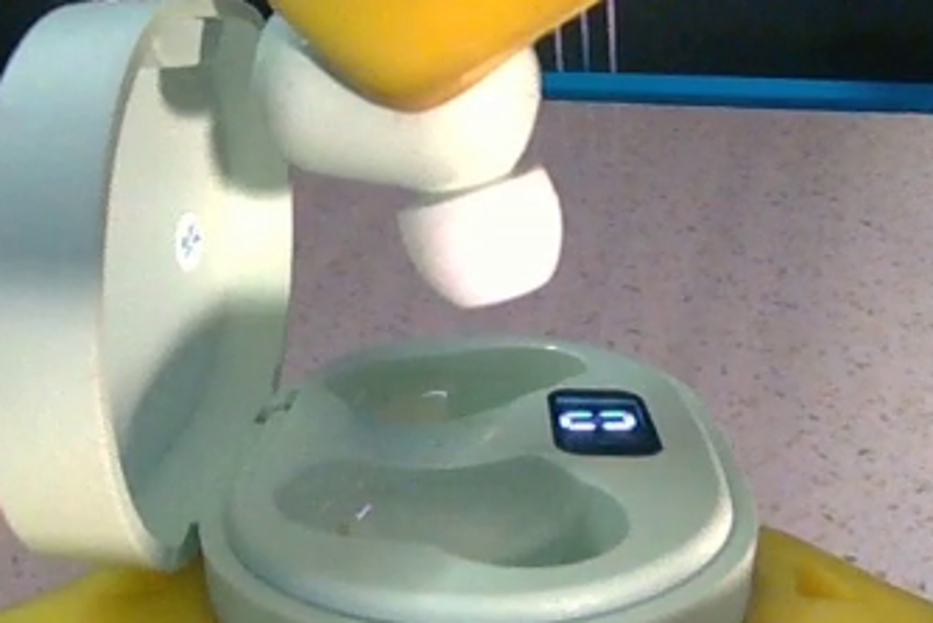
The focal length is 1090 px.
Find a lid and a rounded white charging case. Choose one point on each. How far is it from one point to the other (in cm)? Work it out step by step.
Lid: pixel (141, 353), depth ≈ 8.2 cm
Rounded white charging case: pixel (476, 543), depth ≈ 6.9 cm
Offset in the image plane ≈ 2.7 cm
Depth offset = 8.2 − 6.9 = 1.3 cm
Straight-line distance = √(offset in the image plane² + depth offset²) = √(2.7² + 1.3²) = 3.0 cm
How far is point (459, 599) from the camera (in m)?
0.06
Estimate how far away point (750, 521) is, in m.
0.07
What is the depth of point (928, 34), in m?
0.64
